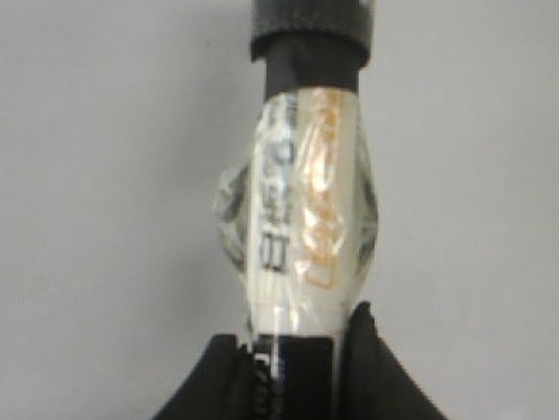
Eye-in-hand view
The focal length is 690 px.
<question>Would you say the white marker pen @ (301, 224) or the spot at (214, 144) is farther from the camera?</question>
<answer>spot at (214, 144)</answer>
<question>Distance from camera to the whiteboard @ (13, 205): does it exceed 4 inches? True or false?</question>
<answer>True</answer>
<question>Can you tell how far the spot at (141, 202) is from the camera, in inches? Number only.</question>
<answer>6.8</answer>
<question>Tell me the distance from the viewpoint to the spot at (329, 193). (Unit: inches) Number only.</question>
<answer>4.4</answer>
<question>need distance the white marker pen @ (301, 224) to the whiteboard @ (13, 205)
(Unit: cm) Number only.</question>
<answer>9.1</answer>
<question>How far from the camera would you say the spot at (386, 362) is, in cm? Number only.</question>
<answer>10.7</answer>
